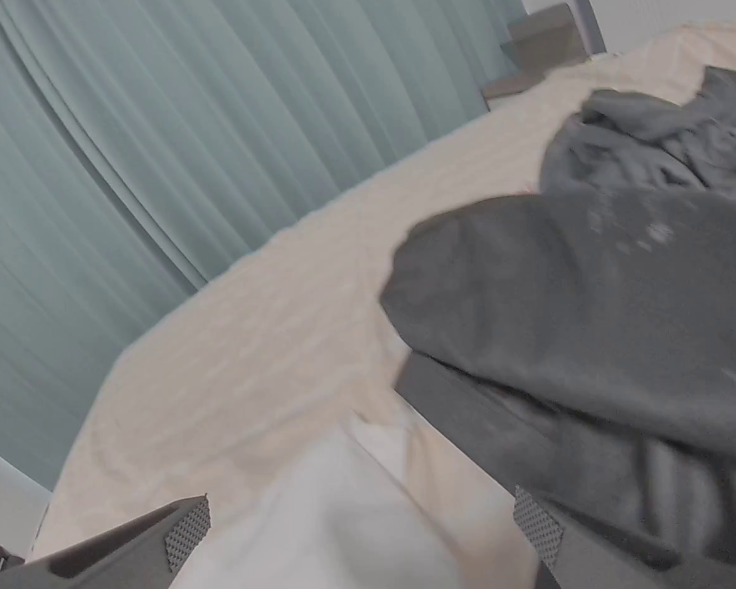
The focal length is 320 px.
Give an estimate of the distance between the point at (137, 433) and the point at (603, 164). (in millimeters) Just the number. 592
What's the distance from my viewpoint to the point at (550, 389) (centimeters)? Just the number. 12.5
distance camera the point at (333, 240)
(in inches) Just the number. 22.9
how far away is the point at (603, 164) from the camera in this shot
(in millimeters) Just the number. 164
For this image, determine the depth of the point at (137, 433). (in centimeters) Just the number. 38.0
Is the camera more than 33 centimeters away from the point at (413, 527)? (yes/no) No.
